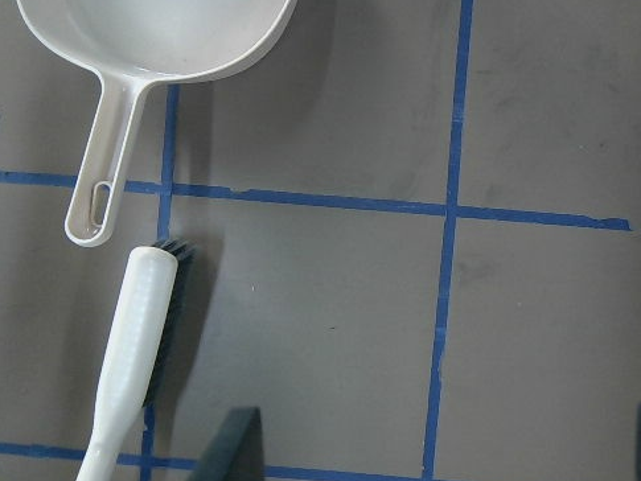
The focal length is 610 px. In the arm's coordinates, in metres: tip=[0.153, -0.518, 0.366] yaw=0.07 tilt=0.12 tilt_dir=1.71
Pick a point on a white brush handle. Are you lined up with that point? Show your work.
White brush handle: pixel (152, 268)
Spot straight below the gripper: (420, 277)
Error right in the picture ≈ -0.205 m
Error up in the picture ≈ 0.016 m
Picture right, in the arm's axes = (cos(yaw), sin(yaw)) = (cos(0.07), sin(0.07)) = (0.998, 0.070)
Picture up, in the arm's axes = (-sin(yaw), cos(yaw)) = (-0.070, 0.998)
Move = error right * picture right + error up * picture up = -0.205 * (0.998, 0.070) + 0.016 * (-0.070, 0.998) = (-0.206, 0.002) m
Target = tip + move = (0.153, -0.518) + (-0.206, 0.002) = (-0.053, -0.516) m
Distance to move = sqrt((-0.206)^2 + 0.002^2) = 0.206 m
Lined up (within 0.02 m)? 0.206 >= 0.02, so no
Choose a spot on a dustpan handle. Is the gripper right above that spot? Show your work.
Dustpan handle: pixel (97, 197)
Spot straight below the gripper: (420, 277)
Error right in the picture ≈ -0.244 m
Error up in the picture ≈ 0.071 m
Picture right, in the arm's axes = (cos(yaw), sin(yaw)) = (cos(0.07), sin(0.07)) = (0.998, 0.070)
Picture up, in the arm's axes = (-sin(yaw), cos(yaw)) = (-0.070, 0.998)
Move = error right * picture right + error up * picture up = -0.244 * (0.998, 0.070) + 0.071 * (-0.070, 0.998) = (-0.248, 0.054) m
Target = tip + move = (0.153, -0.518) + (-0.248, 0.054) = (-0.095, -0.464) m
Distance to move = sqrt((-0.248)^2 + 0.054^2) = 0.254 m
Lined up (within 0.02 m)? 0.254 >= 0.02, so no
